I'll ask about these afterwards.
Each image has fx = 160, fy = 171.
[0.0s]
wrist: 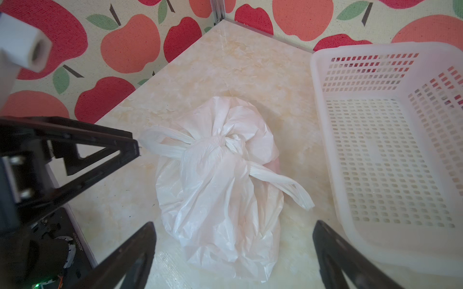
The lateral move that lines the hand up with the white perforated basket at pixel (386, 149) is 31.7 cm right.
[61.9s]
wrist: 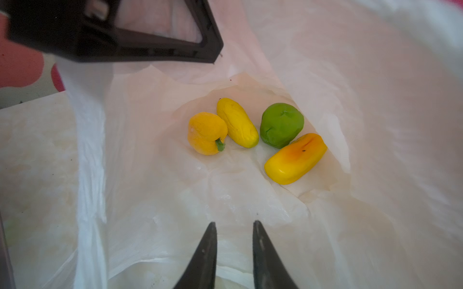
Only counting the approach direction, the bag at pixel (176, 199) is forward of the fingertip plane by 10.9 cm.
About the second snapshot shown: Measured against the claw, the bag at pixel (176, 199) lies left.
